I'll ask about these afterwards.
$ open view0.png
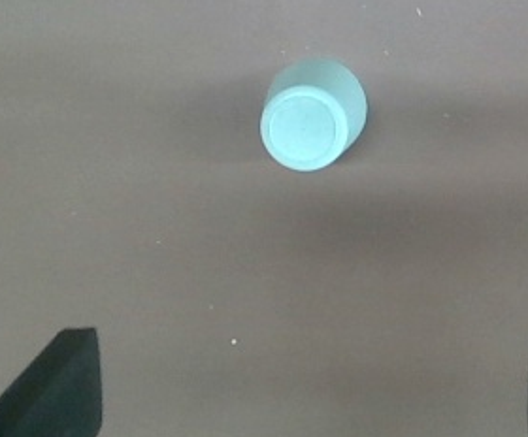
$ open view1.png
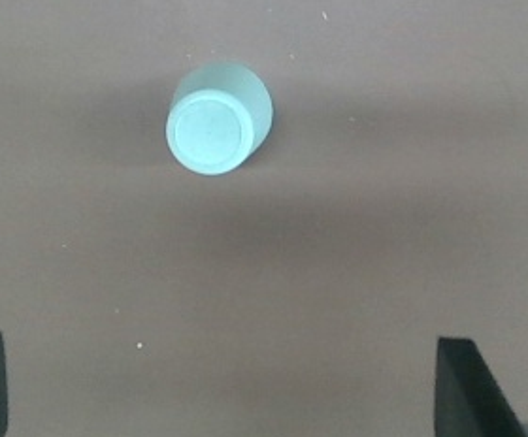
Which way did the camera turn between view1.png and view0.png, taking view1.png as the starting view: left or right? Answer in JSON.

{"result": "left"}

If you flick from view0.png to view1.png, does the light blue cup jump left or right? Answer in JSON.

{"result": "left"}

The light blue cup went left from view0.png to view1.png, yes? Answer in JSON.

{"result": "yes"}

